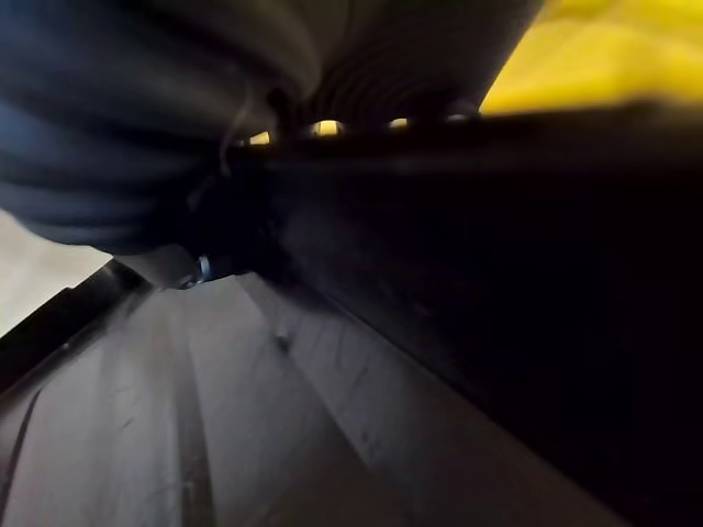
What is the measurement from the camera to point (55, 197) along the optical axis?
63 mm

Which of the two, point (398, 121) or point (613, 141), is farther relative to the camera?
point (398, 121)

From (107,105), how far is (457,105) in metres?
0.07

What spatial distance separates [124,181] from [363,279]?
5.0cm

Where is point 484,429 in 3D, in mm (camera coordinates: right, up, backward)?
(31, -31, -72)

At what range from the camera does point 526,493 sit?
0.07m

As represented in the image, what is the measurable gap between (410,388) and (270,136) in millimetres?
70

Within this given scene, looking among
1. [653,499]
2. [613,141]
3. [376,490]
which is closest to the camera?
[613,141]

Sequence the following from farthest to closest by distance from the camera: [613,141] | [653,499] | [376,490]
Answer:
[376,490] > [653,499] > [613,141]

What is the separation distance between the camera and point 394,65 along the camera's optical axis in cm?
6.3

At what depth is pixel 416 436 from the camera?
8.6 centimetres

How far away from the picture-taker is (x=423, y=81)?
0.227 feet

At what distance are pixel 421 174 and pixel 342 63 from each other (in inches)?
1.09

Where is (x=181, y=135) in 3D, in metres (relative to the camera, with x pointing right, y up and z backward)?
(-0.027, 0.026, -0.062)

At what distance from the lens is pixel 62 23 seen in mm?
42

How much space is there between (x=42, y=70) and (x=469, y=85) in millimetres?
74

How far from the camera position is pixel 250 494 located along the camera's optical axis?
100 millimetres

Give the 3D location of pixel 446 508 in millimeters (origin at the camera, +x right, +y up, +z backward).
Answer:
(24, -49, -74)

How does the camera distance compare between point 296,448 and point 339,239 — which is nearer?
point 339,239

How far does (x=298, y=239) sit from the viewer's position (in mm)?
83

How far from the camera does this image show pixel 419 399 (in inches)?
3.50

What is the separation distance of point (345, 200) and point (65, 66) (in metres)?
0.04

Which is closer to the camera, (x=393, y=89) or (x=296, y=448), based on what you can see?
(x=393, y=89)
